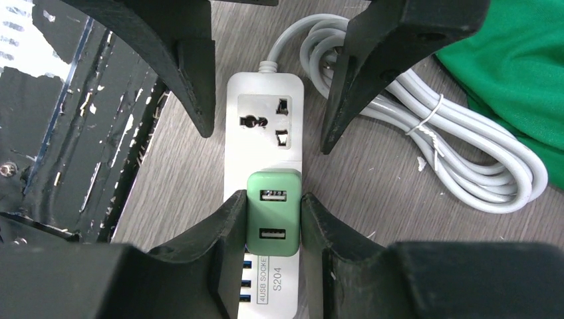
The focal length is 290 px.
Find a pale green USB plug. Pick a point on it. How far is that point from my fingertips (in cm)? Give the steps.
Where the fingertips would meet: pixel (272, 198), depth ≈ 14.9 cm
Pale green USB plug: pixel (273, 185), depth ≈ 13.3 cm
Ahead = object depth − fingertip depth = 13.3 − 14.9 = -1.6 cm
Right of the fingertips ≈ 0.0 cm
Down from the fingertips ≈ -0.8 cm
Straight-line distance = √(ahead² + right² + down²) = √((-1.6)² + 0.0² + (-0.8)²) = 1.8 cm
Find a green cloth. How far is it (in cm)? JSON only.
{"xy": [504, 63], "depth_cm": 18.0}
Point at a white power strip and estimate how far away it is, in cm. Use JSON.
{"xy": [265, 94], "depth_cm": 17.8}
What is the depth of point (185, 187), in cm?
21.0
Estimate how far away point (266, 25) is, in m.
0.209
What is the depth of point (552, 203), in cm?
21.1
